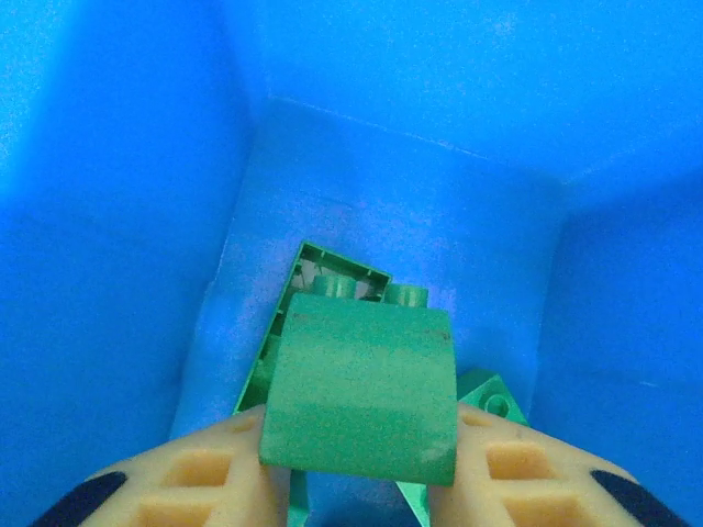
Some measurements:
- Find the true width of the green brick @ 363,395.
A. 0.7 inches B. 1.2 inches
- B
